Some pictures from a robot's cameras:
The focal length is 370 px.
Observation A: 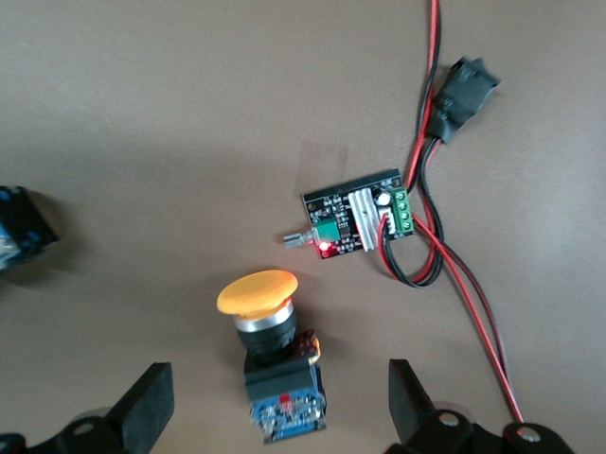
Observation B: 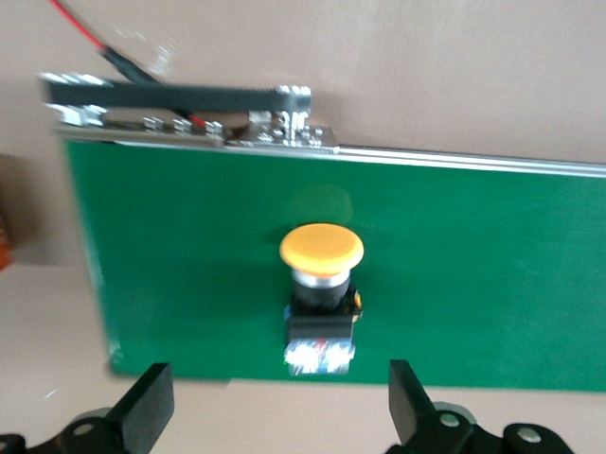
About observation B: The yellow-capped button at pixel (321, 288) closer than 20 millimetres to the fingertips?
nope
